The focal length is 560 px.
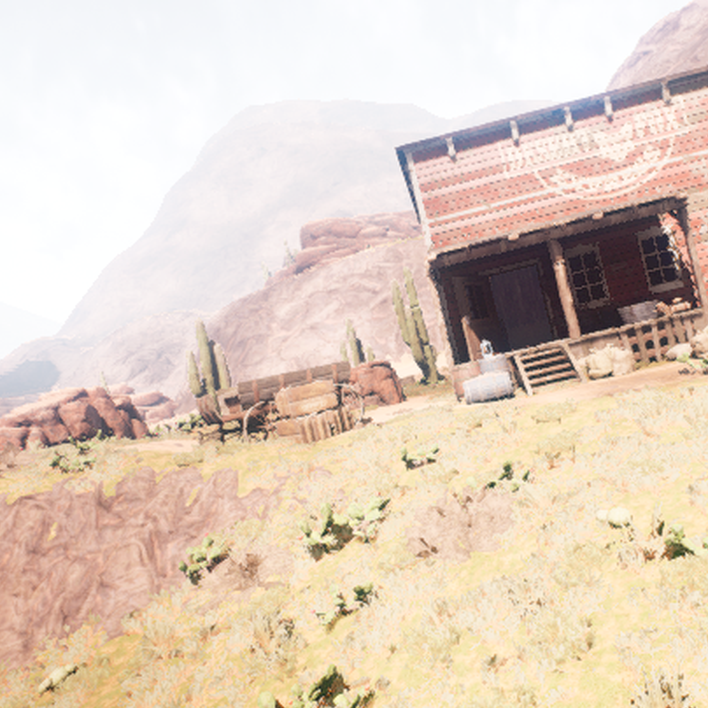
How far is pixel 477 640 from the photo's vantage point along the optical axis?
194 inches

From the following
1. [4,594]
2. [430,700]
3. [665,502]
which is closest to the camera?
[430,700]

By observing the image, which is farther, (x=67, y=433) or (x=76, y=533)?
(x=67, y=433)

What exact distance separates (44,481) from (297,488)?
14.5ft

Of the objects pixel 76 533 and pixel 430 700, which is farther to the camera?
pixel 76 533

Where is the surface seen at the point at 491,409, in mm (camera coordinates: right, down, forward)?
(2607, 1048, 10192)

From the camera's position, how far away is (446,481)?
8.02 meters

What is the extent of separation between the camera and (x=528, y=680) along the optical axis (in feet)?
13.9

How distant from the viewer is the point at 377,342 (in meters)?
44.0

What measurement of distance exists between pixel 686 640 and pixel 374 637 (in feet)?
9.58

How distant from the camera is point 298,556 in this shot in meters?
7.65

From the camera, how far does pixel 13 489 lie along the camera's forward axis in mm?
10197

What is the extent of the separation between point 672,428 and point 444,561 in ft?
12.2

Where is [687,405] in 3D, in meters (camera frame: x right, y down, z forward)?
(4.84, 0.76, 7.52)

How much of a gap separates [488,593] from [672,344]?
977 centimetres

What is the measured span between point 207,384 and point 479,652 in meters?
18.8

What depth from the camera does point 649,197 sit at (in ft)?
43.4

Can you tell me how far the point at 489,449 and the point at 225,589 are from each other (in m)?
4.19

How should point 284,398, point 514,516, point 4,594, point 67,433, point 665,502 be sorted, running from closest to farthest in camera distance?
point 665,502, point 514,516, point 4,594, point 284,398, point 67,433

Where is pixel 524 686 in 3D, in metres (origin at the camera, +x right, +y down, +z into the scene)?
(1.32, 2.55, 4.10)

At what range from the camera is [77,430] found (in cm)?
1747

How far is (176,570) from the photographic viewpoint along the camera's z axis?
28.8ft

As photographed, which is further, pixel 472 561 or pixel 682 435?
pixel 682 435
